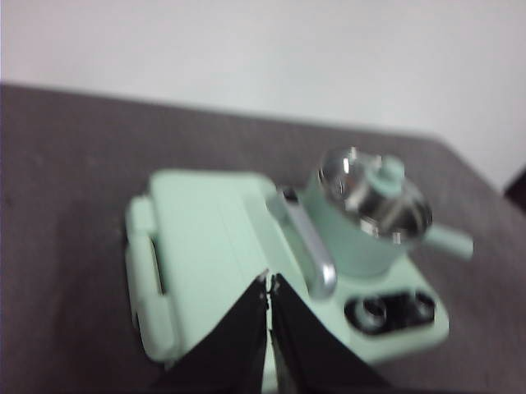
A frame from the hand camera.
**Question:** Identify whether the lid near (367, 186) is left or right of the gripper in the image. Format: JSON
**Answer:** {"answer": "right"}

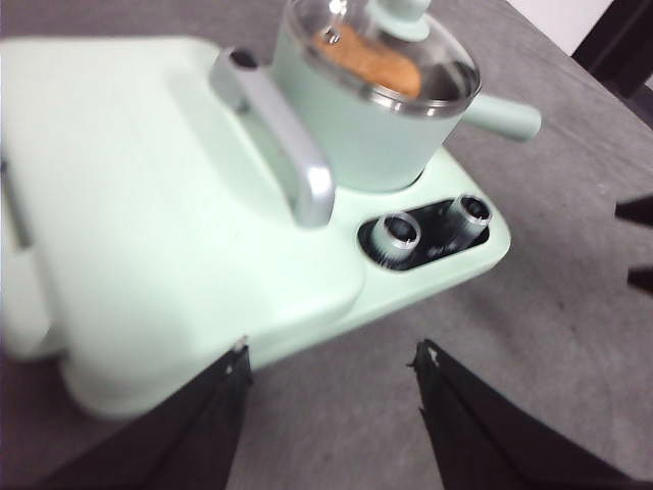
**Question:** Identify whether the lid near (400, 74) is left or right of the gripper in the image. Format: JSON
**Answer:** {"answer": "right"}

